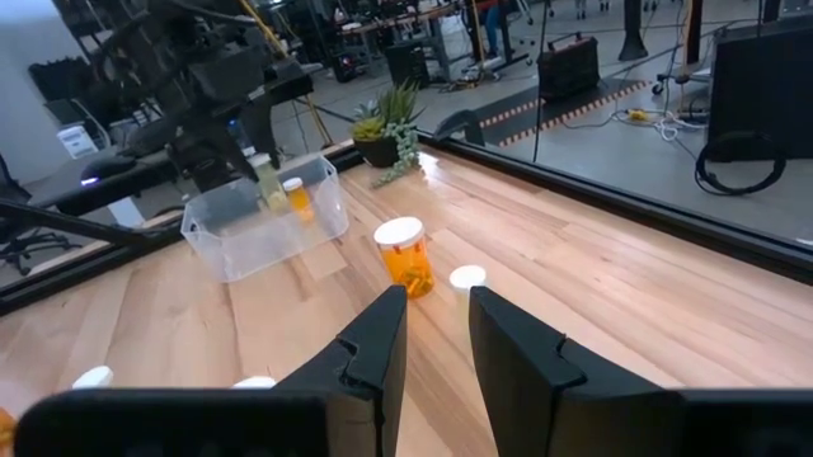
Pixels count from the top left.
Q1. Do you know how far the fingertips are from the white cap seen at [399, 232], in mm?
A1. 269 millimeters

